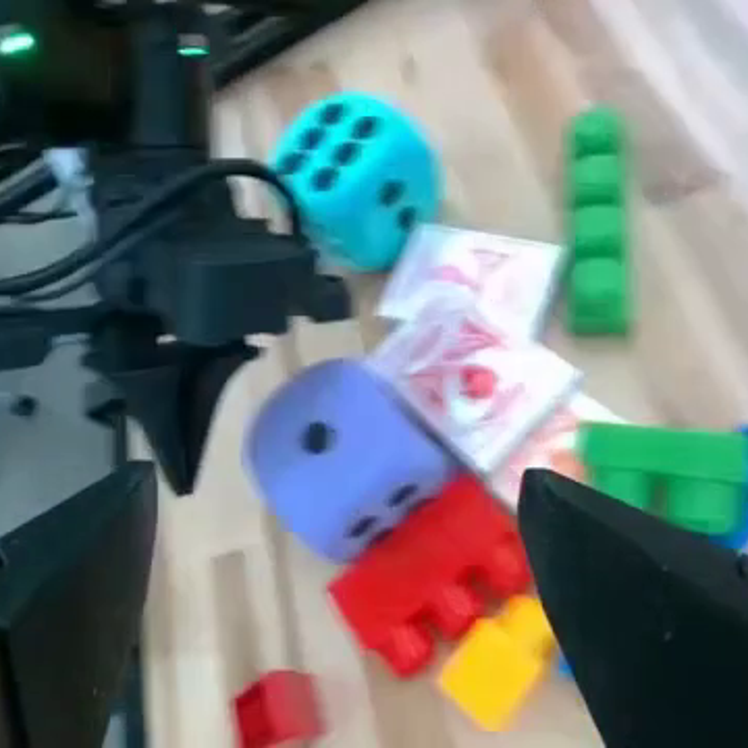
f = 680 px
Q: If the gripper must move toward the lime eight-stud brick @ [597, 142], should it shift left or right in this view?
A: Right
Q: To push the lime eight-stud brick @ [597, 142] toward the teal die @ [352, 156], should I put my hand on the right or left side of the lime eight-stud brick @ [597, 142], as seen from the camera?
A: Right
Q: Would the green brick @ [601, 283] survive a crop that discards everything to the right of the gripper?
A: No
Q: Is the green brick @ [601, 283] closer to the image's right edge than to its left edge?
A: Yes
